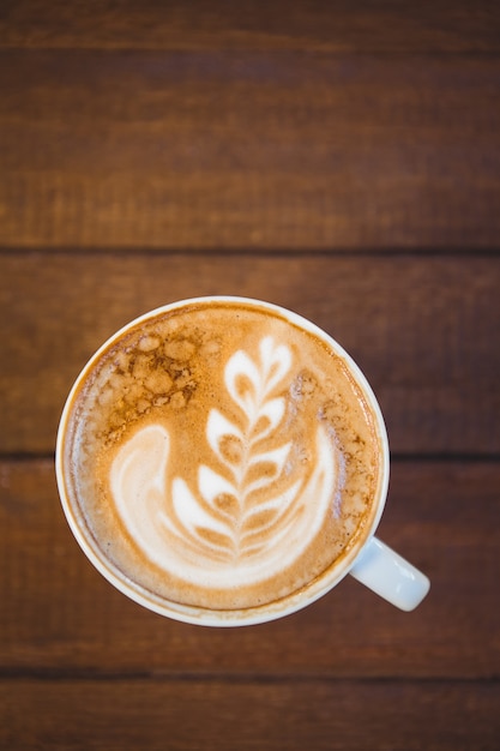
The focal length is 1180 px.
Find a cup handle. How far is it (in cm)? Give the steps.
Location: (390, 576)
Edge pixels: (361, 553), (422, 599)
Apparent size = √((422 - 361)² + (599 - 553)²) = 76 px
Actual size ≈ 2.3 cm
Distance from the camera = focal length · actual size / apparent size = 1180 · 2.3 / 76 = 35.7 cm
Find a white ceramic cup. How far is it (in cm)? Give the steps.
Location: (354, 563)
Edge pixels: (62, 422), (426, 592)
Apparent size = √((426 - 62)² + (592 - 422)²) = 402 px
Actual size ≈ 11.9 cm
Distance from the camera = focal length · actual size / apparent size = 1180 · 11.9 / 402 = 34.9 cm
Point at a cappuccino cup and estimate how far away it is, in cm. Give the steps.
Location: (229, 466)
Edge pixels: (82, 372), (423, 595)
Apparent size = √((423 - 82)² + (595 - 372)²) = 407 px
Actual size ≈ 12.1 cm
Distance from the camera = focal length · actual size / apparent size = 1180 · 12.1 / 407 = 35.1 cm
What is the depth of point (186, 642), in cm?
40.0
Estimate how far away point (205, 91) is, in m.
0.405
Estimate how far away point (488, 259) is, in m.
0.404
